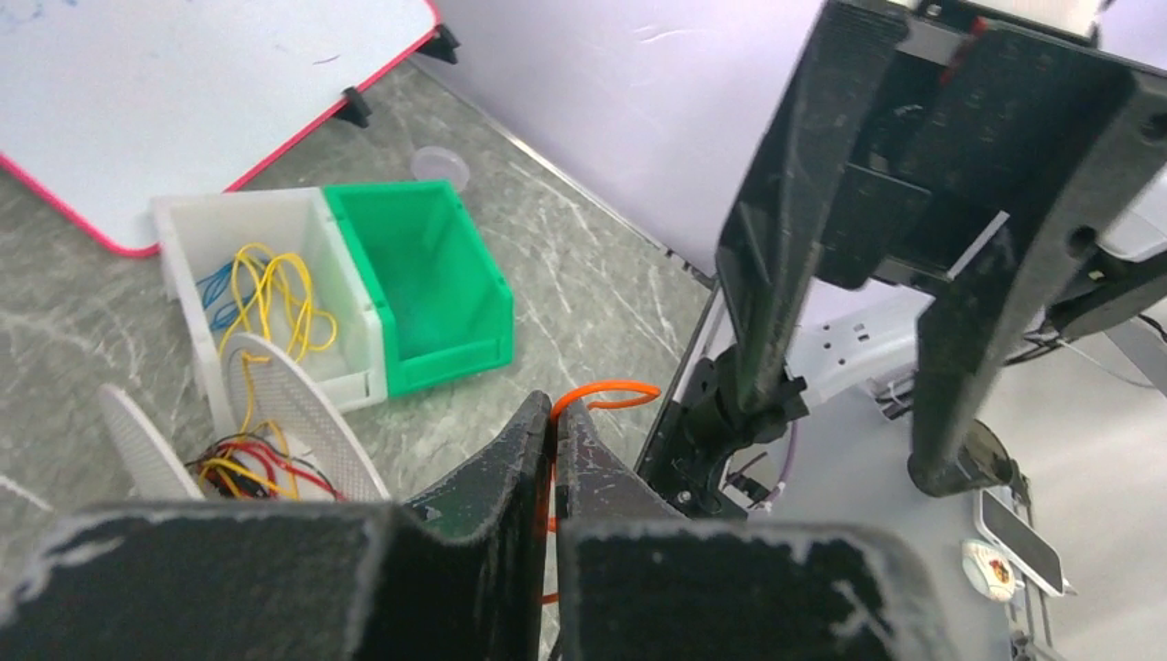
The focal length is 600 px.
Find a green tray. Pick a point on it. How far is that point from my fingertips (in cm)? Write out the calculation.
Where the fingertips would meet: at (557, 404), depth ≈ 14.9 cm
Green tray: at (435, 282), depth ≈ 59.3 cm
Forward = object depth - fingertip depth = 59.3 - 14.9 = 44.4 cm
Right of the fingertips ≈ -14.0 cm
Down from the fingertips ≈ -6.9 cm
Distance = √(forward² + right² + down²) = √(44.4² + (-14.0)² + (-6.9)²) = 47.1 cm
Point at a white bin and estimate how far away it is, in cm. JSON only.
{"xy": [281, 219], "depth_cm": 48.7}
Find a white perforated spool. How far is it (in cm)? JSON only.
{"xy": [289, 402], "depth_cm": 30.9}
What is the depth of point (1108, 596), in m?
1.141
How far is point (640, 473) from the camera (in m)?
0.588
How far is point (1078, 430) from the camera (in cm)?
98.2
